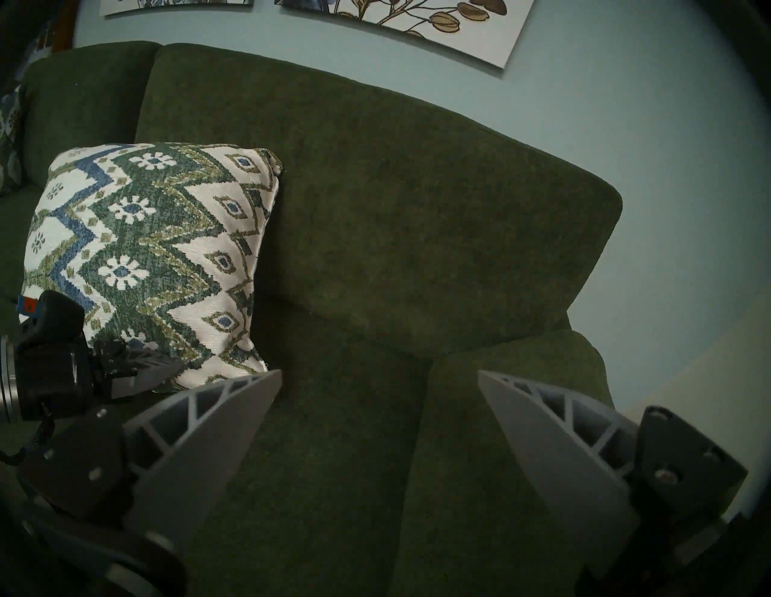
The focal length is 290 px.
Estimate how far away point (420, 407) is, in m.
0.529
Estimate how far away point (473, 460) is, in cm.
34.2
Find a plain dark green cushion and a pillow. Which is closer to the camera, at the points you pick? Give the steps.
Plain dark green cushion: pixel (421, 229), depth ≈ 49.1 cm
Pillow: pixel (145, 233), depth ≈ 31.2 cm
Compare the depths: 31.2 < 49.1
Closer: pillow
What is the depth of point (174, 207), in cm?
33.4
